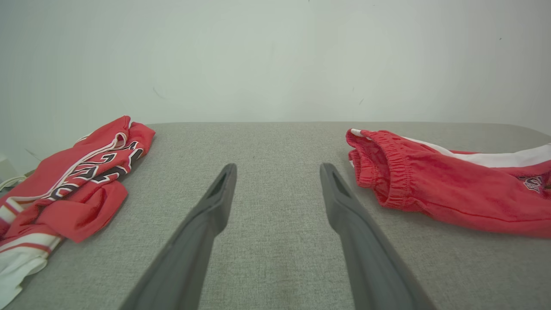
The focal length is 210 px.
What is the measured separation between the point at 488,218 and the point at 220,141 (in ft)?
1.08

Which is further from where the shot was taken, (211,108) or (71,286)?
(211,108)

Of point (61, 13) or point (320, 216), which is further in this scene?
point (61, 13)

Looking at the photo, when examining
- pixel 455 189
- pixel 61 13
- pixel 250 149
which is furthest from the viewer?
pixel 61 13

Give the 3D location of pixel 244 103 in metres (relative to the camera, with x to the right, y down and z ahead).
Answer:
(-0.084, -0.164, 0.563)

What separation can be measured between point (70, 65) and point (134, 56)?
0.17 meters

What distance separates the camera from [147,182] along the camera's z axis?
24.4 cm

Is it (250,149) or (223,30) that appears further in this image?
(223,30)

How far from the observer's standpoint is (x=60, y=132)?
570mm

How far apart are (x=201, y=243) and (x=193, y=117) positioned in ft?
1.86

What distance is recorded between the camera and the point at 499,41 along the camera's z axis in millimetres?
512

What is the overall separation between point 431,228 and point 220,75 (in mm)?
526

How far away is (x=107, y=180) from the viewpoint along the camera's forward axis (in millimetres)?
222

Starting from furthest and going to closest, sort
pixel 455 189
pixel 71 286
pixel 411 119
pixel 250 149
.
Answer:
pixel 411 119 > pixel 250 149 > pixel 455 189 > pixel 71 286

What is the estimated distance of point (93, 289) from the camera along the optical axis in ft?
0.48

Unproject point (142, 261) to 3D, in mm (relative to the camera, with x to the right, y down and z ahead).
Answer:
(-109, 80, 164)

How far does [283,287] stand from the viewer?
6.01 inches

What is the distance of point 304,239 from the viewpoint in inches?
7.20

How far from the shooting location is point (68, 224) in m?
0.17

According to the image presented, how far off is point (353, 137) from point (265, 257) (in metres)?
0.18

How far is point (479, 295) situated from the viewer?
0.485 feet

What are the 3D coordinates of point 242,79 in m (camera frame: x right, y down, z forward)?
(-0.086, -0.217, 0.533)

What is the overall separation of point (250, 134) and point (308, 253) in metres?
0.23
